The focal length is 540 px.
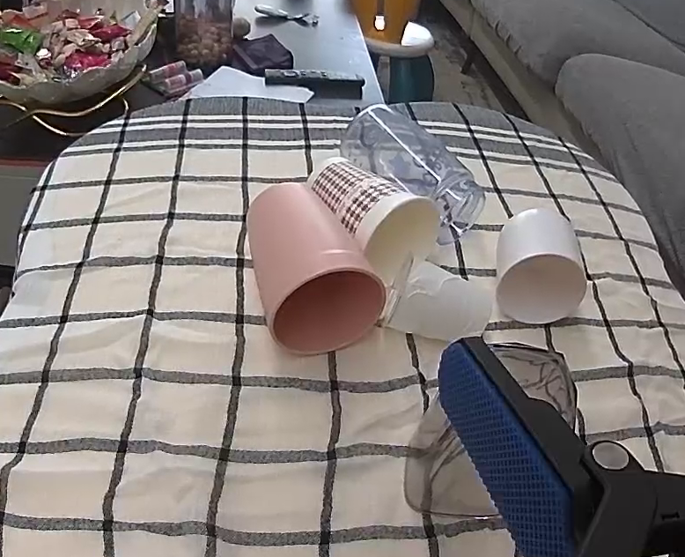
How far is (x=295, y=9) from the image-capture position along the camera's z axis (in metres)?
1.08

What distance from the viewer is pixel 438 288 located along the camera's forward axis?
34.5 centimetres

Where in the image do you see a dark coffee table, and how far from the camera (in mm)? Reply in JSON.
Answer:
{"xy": [310, 3], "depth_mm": 1122}

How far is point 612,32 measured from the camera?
123.1cm

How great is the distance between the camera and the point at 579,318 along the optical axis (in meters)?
0.40

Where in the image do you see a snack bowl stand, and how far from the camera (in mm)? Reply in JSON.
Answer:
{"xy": [55, 49], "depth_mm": 611}

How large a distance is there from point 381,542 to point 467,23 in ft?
6.21

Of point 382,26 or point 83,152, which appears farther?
point 382,26

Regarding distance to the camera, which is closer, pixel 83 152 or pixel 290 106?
pixel 83 152

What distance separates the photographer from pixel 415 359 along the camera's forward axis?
0.36 m

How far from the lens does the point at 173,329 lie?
0.34 m

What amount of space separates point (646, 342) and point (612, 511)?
38.7 cm

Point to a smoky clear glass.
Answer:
[450,464]

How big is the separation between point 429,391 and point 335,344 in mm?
69

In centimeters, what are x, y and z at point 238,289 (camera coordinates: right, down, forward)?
(-7.3, 0.8, 37.8)

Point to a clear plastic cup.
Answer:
[407, 159]

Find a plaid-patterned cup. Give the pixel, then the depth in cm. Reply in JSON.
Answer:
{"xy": [376, 211], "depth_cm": 36.2}

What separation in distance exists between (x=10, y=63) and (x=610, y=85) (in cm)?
109.9

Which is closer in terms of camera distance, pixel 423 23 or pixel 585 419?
pixel 585 419

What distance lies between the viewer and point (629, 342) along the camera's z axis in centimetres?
38.9

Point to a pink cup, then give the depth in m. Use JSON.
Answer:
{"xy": [310, 277], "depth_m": 0.302}

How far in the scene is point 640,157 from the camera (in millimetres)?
869

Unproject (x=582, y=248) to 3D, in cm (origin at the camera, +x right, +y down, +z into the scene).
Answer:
(22.1, -1.9, 46.2)
